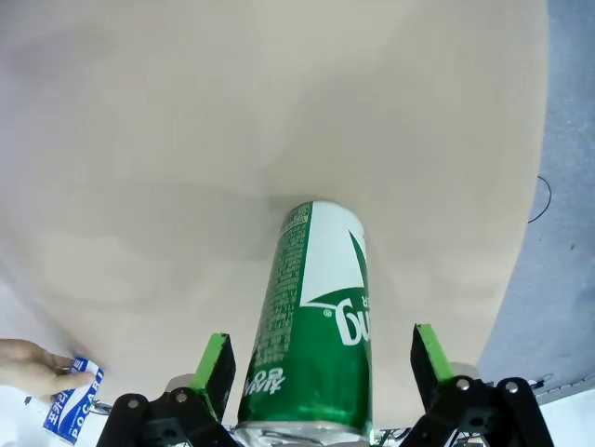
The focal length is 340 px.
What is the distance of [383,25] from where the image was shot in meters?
0.123

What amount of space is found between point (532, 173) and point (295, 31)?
145 mm

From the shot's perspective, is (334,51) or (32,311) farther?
(32,311)

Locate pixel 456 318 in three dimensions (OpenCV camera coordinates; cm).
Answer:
(11.8, 6.6, 23.5)

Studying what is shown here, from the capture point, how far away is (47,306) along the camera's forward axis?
1.013 ft

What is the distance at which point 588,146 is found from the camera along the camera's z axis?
89.2cm

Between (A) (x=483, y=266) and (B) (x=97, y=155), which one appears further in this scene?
(A) (x=483, y=266)

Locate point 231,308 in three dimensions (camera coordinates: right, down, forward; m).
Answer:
(-0.056, 0.059, 0.255)

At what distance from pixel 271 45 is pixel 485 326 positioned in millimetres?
249

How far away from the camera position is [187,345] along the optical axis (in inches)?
11.88

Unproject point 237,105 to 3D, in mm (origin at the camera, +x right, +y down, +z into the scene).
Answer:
(-31, -61, 153)

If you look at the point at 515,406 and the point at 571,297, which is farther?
the point at 571,297

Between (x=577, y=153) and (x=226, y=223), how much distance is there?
4.318ft

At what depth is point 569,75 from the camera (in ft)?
2.513

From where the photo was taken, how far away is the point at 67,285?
272 mm

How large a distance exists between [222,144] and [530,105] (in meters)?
0.160

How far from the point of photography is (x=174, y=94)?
0.152m

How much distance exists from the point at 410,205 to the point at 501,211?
0.057 m

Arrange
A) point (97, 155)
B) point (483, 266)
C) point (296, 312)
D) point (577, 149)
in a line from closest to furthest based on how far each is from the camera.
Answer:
point (296, 312)
point (97, 155)
point (483, 266)
point (577, 149)

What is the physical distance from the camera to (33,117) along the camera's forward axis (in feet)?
0.534

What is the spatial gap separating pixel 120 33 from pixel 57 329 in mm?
381

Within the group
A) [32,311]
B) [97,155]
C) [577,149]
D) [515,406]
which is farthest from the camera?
[577,149]

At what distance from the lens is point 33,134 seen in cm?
17.1
